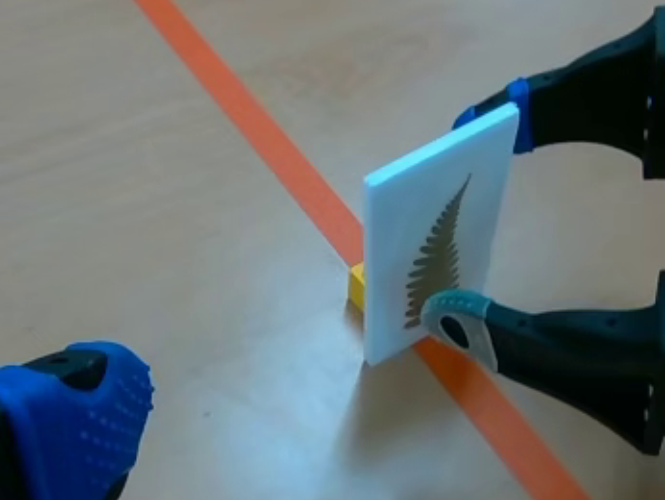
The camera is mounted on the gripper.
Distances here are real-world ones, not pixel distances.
Give an estimate of the distance between the point at 264,449 and the point at 314,349. A rough figure will do. Reply in plain English.
In the real scene, the point at 264,449 and the point at 314,349 are separated by 2 in, point to point.
From the camera, how far is the point at 70,10? A rough figure will do. Reply in plain English.
The depth at the point at 70,10 is 18 in.
How far from the camera would you say the point at 314,349 is? A rough figure will do. Reply in plain English.
From where the picture was taken, the point at 314,349 is about 13 in away.
Along the viewing direction, how far away is the point at 95,162? A rough figure will do. Reply in plain English.
The estimated depth of the point at 95,162 from the camera is 15 in.
What's the depth of the point at 604,441 in this frame? A rough figure will do. Reply in plain English.
Looking through the camera, the point at 604,441 is about 12 in away.
Compute the depth of the point at 264,449 in camera coordinates. A rough figure will do. Reply in plain English.
From the viewpoint of this photo, the point at 264,449 is 11 in away.
